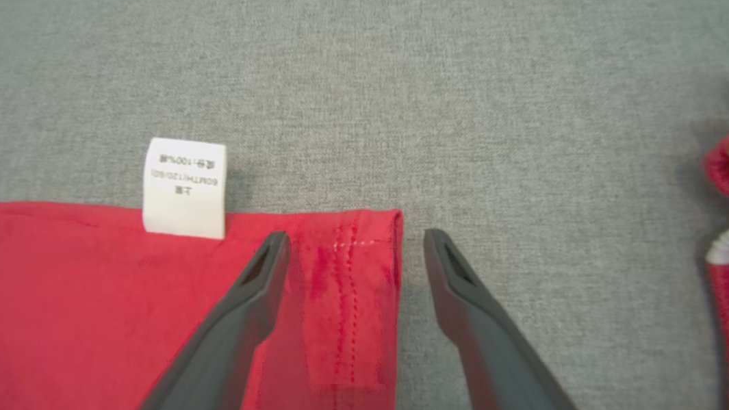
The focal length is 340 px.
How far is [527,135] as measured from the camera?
0.124m

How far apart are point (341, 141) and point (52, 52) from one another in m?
0.148

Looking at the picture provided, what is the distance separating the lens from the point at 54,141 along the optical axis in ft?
0.422

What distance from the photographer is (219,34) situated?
142mm

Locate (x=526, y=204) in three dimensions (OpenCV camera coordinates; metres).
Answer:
(0.055, 0.000, 0.117)

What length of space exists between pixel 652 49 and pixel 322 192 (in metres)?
0.142

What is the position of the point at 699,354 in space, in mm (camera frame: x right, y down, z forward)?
(104, 46, 104)

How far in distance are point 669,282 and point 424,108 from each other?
0.324 ft

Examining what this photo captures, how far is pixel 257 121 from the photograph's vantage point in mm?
128

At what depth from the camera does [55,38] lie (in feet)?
0.482

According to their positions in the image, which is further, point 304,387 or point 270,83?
point 270,83

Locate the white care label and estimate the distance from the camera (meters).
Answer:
(185,186), 0.101 meters

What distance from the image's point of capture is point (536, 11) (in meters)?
0.142

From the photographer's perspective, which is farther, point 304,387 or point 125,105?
point 125,105

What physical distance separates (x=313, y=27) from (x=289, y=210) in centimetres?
8.1

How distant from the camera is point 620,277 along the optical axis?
11.0cm

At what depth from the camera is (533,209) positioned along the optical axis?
0.116 m
